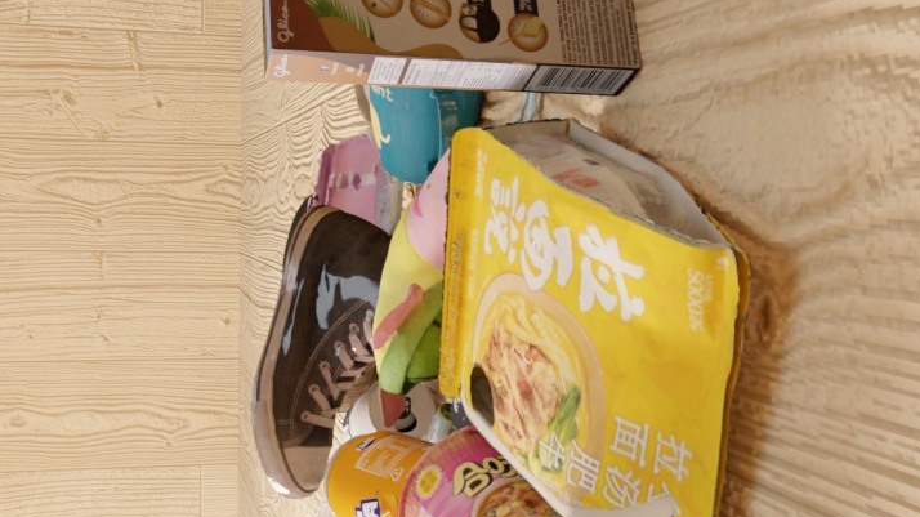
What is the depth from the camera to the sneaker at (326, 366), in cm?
93.0
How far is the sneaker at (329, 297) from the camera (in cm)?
118.6
